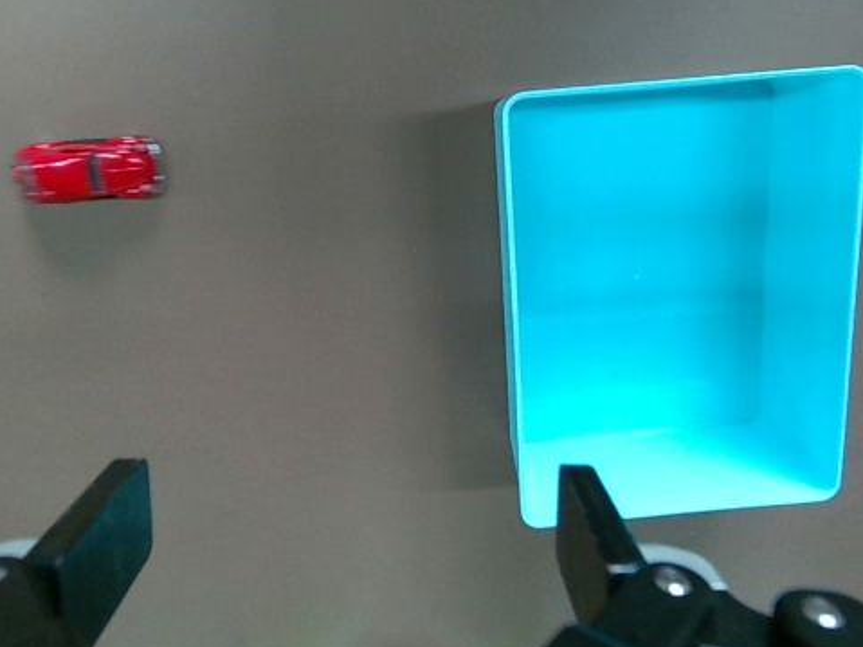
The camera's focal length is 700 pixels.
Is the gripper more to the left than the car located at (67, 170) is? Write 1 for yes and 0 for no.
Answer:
0
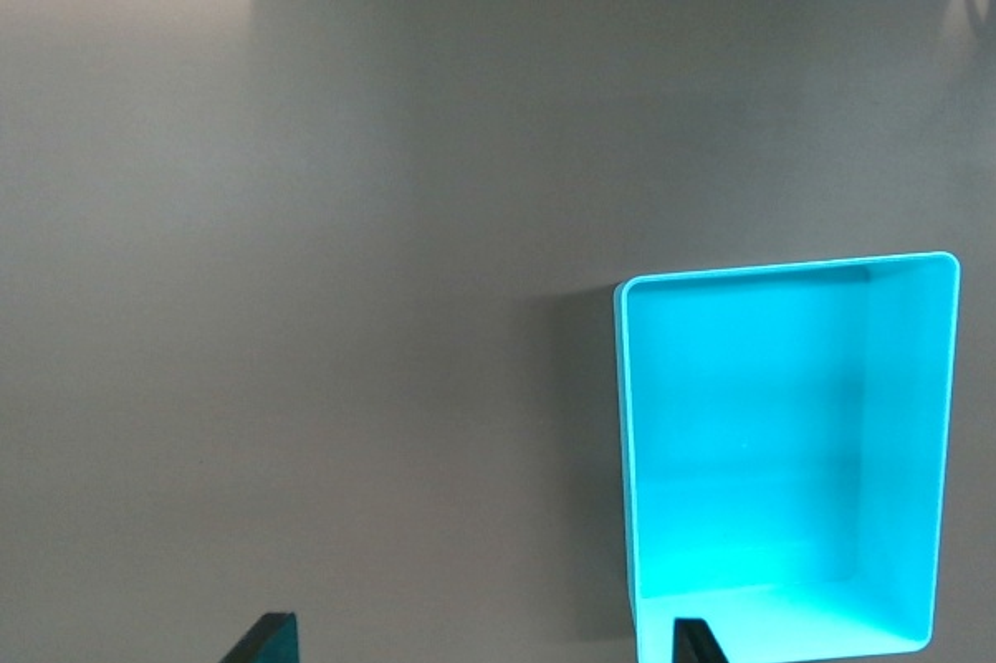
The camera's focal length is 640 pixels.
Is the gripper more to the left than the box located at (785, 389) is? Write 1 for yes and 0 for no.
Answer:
1
